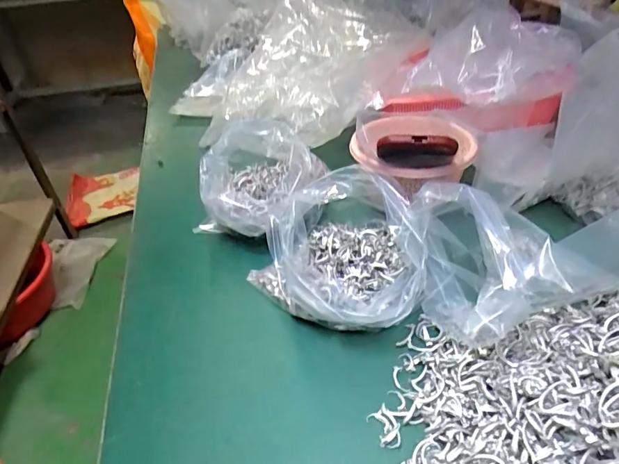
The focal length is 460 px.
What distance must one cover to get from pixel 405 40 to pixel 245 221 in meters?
0.406

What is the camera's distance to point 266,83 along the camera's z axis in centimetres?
70.0

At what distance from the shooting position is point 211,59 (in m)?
0.960

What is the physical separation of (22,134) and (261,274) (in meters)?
1.488

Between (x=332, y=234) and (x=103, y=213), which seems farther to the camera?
(x=103, y=213)

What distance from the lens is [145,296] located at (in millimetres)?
485

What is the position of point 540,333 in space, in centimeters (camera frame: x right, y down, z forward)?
(19.9, 8.7, 39.3)

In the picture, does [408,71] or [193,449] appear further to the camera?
[408,71]

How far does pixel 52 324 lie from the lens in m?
1.375

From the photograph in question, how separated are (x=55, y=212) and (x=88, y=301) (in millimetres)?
394

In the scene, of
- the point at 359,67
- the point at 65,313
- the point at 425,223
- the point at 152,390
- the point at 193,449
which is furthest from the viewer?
the point at 65,313

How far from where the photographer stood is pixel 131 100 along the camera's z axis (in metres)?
2.044

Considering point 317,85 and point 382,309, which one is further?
point 317,85

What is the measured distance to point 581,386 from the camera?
31.9cm

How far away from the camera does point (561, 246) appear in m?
0.508

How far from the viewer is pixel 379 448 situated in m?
0.341

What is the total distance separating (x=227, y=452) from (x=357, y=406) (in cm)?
10.8

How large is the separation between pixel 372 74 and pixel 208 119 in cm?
29.0

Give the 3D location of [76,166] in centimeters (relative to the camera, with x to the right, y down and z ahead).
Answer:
(-112.5, -31.7, 219.5)

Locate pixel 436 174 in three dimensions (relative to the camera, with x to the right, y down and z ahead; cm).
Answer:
(13.7, -6.3, 49.0)

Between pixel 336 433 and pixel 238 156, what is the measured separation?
13.77 inches

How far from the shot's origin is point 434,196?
1.361 feet

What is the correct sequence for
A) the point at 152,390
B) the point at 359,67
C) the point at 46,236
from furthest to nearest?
the point at 46,236
the point at 359,67
the point at 152,390
